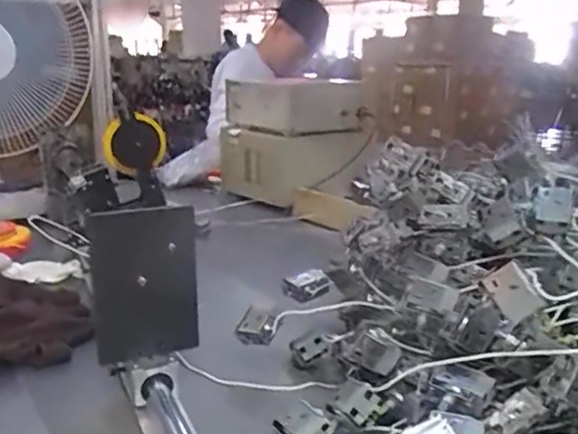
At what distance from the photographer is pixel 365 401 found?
1.704 feet

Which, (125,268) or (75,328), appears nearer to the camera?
(125,268)

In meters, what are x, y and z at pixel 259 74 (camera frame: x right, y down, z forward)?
(-0.103, -0.492, 2.112)

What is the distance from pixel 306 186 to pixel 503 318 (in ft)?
2.88

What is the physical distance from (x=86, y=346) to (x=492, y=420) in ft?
1.53

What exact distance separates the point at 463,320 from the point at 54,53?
1.06 meters

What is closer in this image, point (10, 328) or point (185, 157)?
point (10, 328)

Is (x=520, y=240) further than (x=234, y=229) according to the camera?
No

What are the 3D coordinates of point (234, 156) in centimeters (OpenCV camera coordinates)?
(-13.4, -14.9, 149.0)

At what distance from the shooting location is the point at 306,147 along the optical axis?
1.35m

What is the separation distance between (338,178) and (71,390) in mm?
763

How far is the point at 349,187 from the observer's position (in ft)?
4.00

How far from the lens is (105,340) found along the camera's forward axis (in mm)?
582

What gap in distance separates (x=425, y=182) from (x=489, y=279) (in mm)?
160

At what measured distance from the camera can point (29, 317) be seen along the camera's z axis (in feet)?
2.32

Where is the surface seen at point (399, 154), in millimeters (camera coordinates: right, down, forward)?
(113, -64, 624)

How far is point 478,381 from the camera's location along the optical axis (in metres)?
0.51

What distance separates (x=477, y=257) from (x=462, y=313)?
0.10 meters

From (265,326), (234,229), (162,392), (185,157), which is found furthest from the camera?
(185,157)

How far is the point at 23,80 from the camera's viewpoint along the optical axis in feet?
4.10

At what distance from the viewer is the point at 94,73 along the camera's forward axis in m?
1.52

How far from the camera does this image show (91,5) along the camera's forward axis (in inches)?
60.51

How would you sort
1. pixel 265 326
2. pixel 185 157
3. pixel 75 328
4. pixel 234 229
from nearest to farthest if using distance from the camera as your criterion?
pixel 265 326
pixel 75 328
pixel 234 229
pixel 185 157
